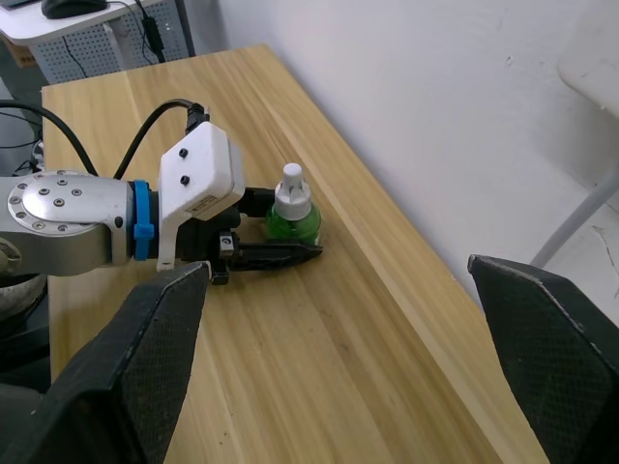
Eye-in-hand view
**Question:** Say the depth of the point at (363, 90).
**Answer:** 0.471 m

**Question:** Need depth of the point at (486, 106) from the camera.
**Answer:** 0.285 m

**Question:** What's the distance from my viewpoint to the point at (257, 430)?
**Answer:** 0.250 m

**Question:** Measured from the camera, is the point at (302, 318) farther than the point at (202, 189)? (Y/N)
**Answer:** Y

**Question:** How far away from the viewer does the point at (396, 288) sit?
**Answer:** 0.323 m

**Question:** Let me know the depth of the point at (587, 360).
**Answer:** 0.062 m

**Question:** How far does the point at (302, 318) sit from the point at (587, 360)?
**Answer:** 0.250 m

